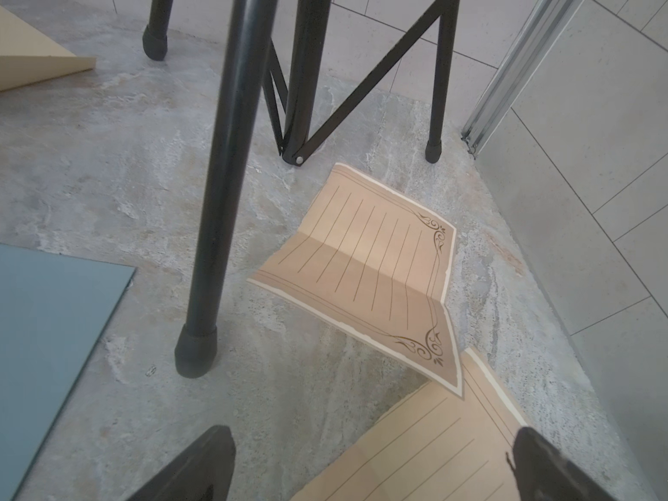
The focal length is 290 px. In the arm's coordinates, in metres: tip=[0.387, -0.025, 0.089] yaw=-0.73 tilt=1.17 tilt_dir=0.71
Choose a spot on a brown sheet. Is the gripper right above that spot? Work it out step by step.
Brown sheet: at (414, 461)
Going straight down, the gripper lands at: (325, 470)
Offset right in the image ≈ 0.051 m
Offset up in the image ≈ 0.007 m
Image right, in the arm's axes = (cos(yaw), sin(yaw)) = (cos(-0.73), sin(-0.73)) = (0.745, -0.667)
Image up, in the arm's axes = (-sin(yaw), cos(yaw)) = (0.667, 0.745)
Move = offset right * image right + offset up * image up = 0.051 * (0.745, -0.667) + 0.007 * (0.667, 0.745) = (0.043, -0.029) m
Goal = tip + move = (0.387, -0.025) + (0.043, -0.029) = (0.430, -0.054) m
Distance to move = sqrt(0.043^2 + (-0.029)^2) = 0.052 m
Lined up (within 0.02 m)? 0.052 >= 0.02, so no
